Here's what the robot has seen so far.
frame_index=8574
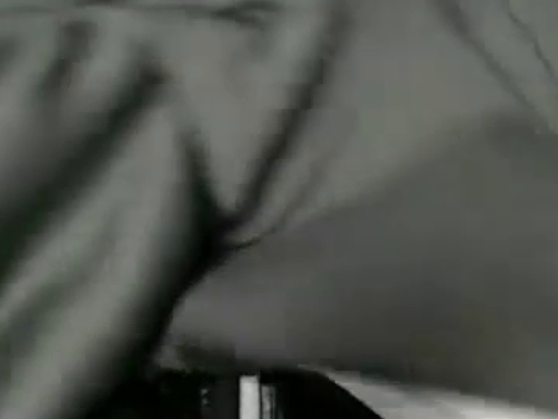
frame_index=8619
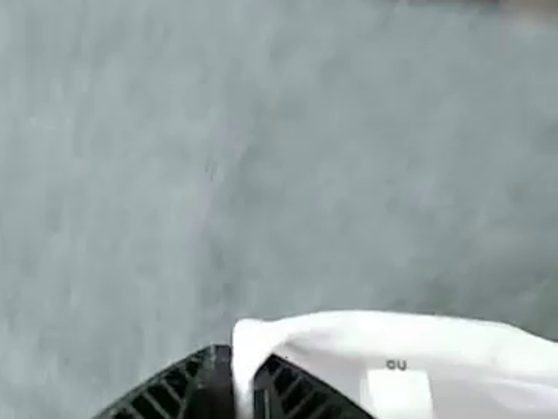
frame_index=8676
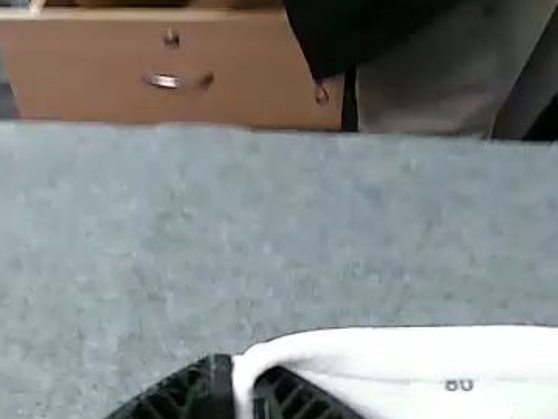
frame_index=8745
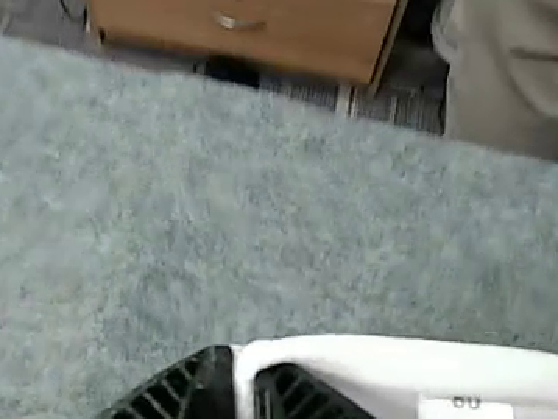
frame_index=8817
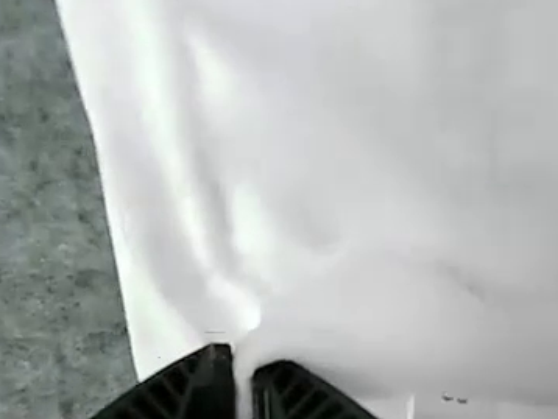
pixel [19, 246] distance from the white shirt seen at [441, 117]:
3.5 in
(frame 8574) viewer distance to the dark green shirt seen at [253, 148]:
4.3 in
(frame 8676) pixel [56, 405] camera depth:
15.8 in
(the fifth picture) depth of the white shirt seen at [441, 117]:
5.6 in
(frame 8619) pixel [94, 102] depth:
16.0 in
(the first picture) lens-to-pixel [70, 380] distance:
4.1 in
